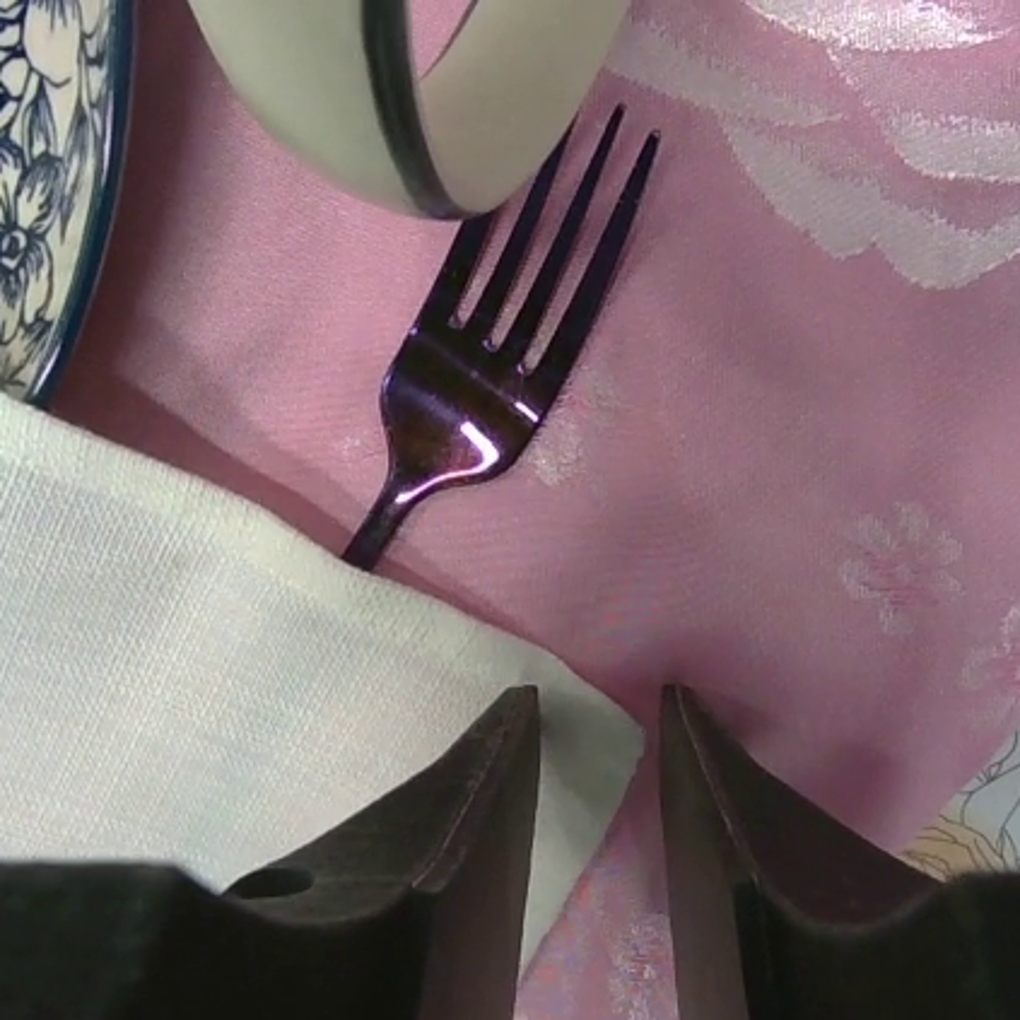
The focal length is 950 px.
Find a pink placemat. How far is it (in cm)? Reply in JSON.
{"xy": [847, 437], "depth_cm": 12.9}
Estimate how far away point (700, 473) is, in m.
0.136
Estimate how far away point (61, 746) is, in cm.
16.7
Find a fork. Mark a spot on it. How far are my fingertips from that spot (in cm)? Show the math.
Where the fingertips would meet: at (597, 711), depth ≈ 14.9 cm
Fork: at (473, 387), depth ≈ 13.9 cm
Forward = object depth - fingertip depth = 13.9 - 14.9 = -1.0 cm
Right of the fingertips ≈ -1.8 cm
Down from the fingertips ≈ -4.9 cm
Total distance = sqrt(forward^2 + right^2 + down^2) = sqrt((-1.0)^2 + (-1.8)^2 + (-4.9)^2) = 5.3 cm
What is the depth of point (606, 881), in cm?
15.6
